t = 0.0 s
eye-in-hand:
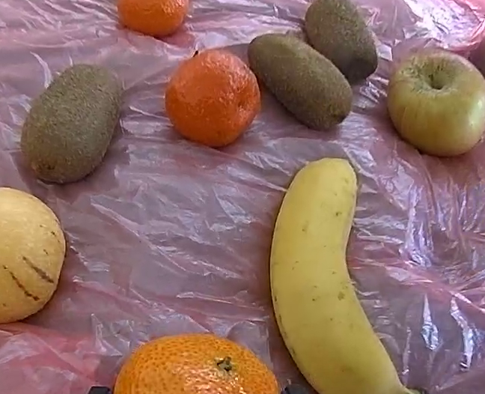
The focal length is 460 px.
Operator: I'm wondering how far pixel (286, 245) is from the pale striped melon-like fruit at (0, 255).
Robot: The distance separating the pale striped melon-like fruit at (0, 255) and pixel (286, 245) is roughly 10.7 centimetres.
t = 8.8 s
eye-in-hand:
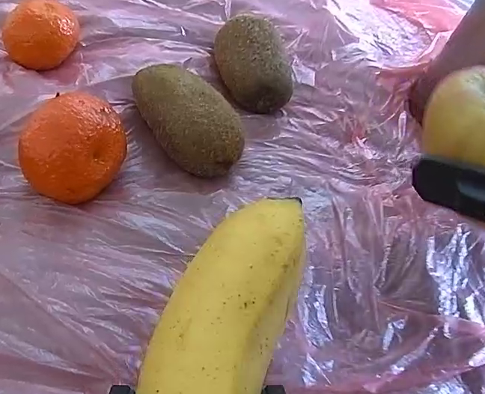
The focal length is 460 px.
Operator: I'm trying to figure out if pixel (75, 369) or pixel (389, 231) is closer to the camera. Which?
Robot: Measured from the camera, the closer of pixel (75, 369) and pixel (389, 231) is pixel (75, 369).
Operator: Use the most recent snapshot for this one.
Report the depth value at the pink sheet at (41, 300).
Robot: The scene depth at the pink sheet at (41, 300) is 15.1 centimetres.
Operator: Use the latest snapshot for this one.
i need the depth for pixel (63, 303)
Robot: The depth of pixel (63, 303) is 15.0 centimetres.
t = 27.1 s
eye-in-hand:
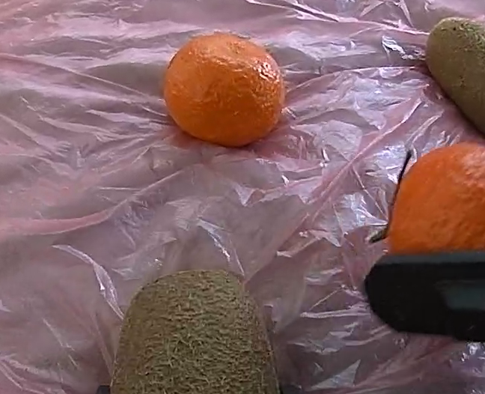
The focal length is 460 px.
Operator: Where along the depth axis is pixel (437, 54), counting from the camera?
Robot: The camera's distance to pixel (437, 54) comes out to 19.8 centimetres.
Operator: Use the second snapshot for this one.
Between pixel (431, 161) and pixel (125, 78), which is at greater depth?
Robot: As for pixel (431, 161) and pixel (125, 78), the farther away is pixel (125, 78).
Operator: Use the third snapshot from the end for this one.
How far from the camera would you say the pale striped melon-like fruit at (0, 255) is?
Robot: The pale striped melon-like fruit at (0, 255) lies at roughly 14.0 centimetres from the camera.
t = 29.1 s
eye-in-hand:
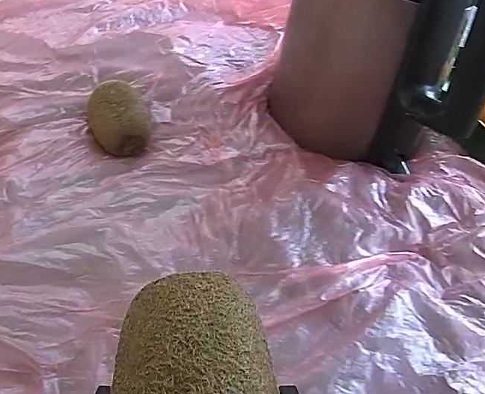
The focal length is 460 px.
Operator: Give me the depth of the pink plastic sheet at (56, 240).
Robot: The pink plastic sheet at (56, 240) is at a depth of 25.5 centimetres.
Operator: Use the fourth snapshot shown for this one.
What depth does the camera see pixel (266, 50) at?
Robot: The estimated depth of pixel (266, 50) from the camera is 44.8 centimetres.
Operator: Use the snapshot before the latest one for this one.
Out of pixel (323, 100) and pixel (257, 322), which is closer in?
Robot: Of pixel (323, 100) and pixel (257, 322), the camera is closer to pixel (257, 322).
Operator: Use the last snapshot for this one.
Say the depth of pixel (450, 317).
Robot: Looking through the camera, pixel (450, 317) is about 24.6 centimetres away.
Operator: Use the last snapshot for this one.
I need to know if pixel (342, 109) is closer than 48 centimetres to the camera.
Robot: Yes
